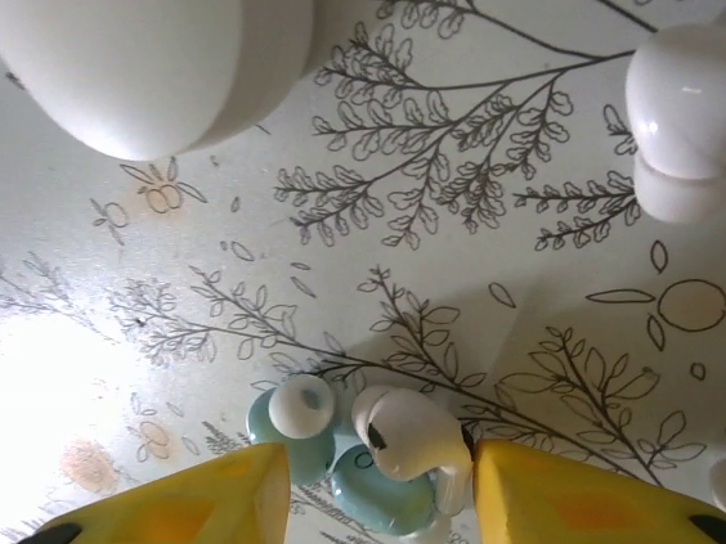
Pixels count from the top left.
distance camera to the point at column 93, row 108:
0.06 m
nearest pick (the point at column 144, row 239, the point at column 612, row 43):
The point at column 612, row 43
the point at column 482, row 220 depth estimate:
0.08 m
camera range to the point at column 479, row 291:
0.08 m
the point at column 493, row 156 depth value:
0.07 m
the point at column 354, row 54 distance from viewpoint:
0.08 m
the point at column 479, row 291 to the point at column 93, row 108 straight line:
0.06 m
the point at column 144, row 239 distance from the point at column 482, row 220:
0.07 m
